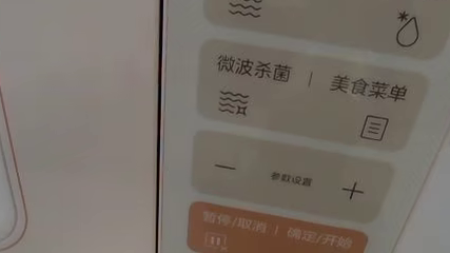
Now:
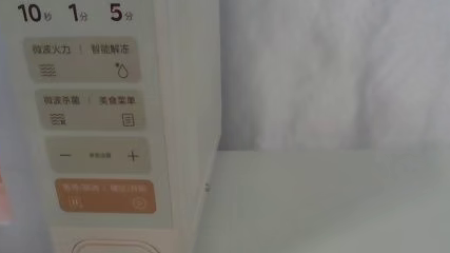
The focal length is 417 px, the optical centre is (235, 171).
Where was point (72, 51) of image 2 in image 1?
out of view
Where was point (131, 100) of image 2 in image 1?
[397, 93]
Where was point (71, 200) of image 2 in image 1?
[209, 237]
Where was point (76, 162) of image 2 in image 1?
[241, 183]
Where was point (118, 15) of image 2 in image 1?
out of view
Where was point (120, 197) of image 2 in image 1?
[299, 249]
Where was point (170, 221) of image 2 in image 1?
out of view
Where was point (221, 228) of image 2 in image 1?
out of view
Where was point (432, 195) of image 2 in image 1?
out of view
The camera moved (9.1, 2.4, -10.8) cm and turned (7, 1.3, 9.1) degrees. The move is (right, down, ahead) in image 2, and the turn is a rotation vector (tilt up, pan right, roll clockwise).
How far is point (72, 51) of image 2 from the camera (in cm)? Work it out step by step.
Match in image 1: out of view, so can't triangulate
Depth by eye ~ 20.6 cm
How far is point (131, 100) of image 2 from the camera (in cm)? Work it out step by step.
Match in image 1: (397, 93)
Lens distortion: small
With the camera's turn undone = (397, 93) rotated by (-7, -1.3, -9.1) degrees = (373, 122)
Disparity in x = 373 - 131 = 242 px
Pixels from centre = 373 - 235 = 138 px
Depth = (focal length * move right - pixels from centre * move ahead) / disparity = (417 * 9.1 - 138 * (-10.8)) / 242 = (3794.7 - (-1490.4)) / 242 = 5285.1 / 242 = 21.8 cm
